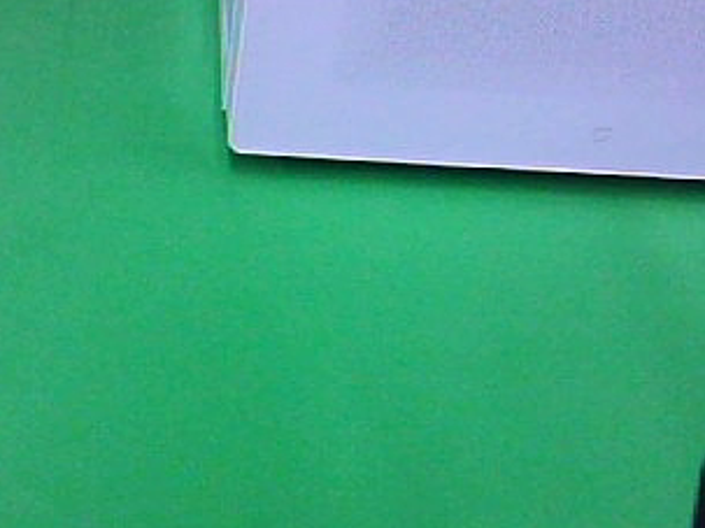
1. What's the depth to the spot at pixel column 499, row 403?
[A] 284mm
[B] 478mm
B
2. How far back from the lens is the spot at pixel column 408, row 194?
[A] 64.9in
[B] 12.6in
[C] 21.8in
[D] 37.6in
C
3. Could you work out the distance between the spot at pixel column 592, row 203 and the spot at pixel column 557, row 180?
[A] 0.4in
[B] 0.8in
B
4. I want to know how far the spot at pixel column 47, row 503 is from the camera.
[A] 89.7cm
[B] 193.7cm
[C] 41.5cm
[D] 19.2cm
C
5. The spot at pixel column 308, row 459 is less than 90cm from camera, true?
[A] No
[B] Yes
B
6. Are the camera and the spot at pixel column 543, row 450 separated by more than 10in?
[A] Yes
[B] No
A
